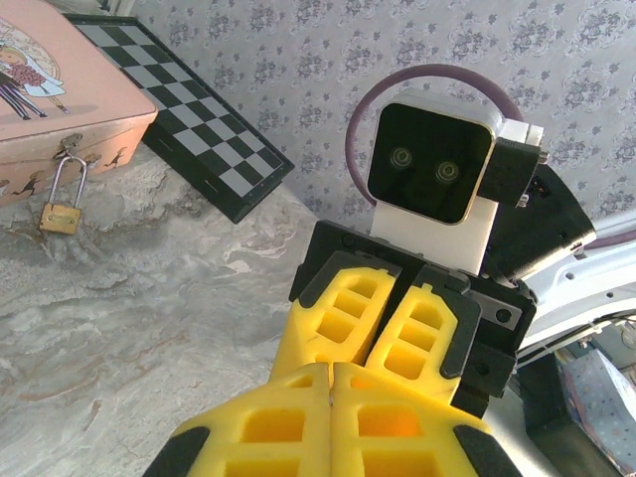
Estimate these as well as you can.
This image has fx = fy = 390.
Prompt: From the camera, how far is the surface at (x=209, y=399)?
Response: 364 millimeters.

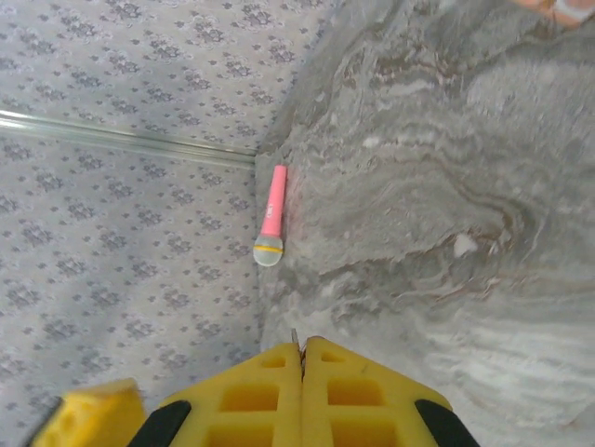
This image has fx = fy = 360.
Prompt: From the camera, how far is the microphone located at (x=271, y=228)?
Response: 629 millimeters.

